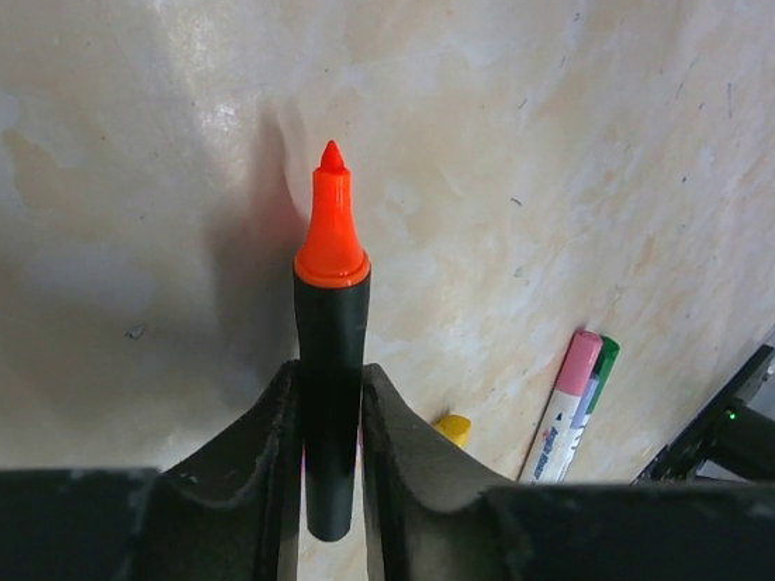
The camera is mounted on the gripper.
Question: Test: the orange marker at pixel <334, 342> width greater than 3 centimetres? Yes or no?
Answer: no

